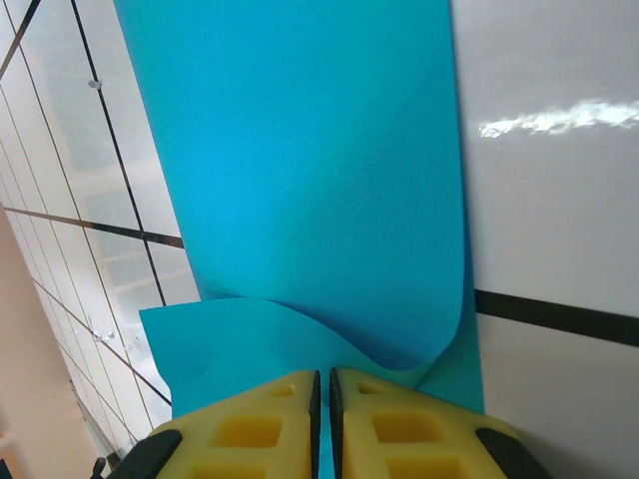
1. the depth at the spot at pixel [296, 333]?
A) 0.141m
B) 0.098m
B)
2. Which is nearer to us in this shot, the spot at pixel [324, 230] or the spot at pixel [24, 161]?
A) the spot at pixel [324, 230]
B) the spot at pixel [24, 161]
A)
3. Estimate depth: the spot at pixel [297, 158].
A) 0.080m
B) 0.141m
A)
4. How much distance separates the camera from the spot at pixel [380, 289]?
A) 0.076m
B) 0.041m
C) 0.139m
A)
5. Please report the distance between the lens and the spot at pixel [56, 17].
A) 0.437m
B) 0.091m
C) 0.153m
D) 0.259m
C)
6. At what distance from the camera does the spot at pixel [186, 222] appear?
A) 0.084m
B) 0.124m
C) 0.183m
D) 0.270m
B)
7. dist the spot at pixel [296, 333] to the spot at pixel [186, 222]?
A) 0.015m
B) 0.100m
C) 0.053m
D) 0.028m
C)
